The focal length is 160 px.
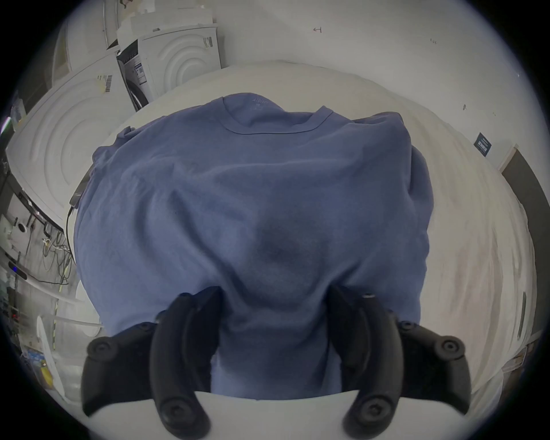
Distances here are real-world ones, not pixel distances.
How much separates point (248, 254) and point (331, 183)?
4.36 inches

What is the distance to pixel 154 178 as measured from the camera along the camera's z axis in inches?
7.53

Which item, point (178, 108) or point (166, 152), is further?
point (178, 108)

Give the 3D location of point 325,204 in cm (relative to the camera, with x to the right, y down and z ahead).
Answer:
(5.1, -1.7, 15.9)

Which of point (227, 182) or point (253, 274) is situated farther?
point (227, 182)

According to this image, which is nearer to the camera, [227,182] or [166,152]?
[227,182]

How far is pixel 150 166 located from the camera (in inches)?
7.87

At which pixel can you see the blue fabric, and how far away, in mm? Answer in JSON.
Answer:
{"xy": [252, 194], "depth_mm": 159}

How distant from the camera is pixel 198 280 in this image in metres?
0.14

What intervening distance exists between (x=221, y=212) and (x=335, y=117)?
248 mm

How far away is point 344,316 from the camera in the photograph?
98 millimetres

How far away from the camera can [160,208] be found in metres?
0.17

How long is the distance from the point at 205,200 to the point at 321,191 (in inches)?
4.90

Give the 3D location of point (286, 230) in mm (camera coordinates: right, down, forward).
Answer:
(11, 9, 149)

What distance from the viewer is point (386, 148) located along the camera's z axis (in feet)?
0.55

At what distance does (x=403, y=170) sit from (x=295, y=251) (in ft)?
0.56

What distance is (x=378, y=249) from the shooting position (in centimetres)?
13.6

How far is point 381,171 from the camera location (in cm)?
16.3
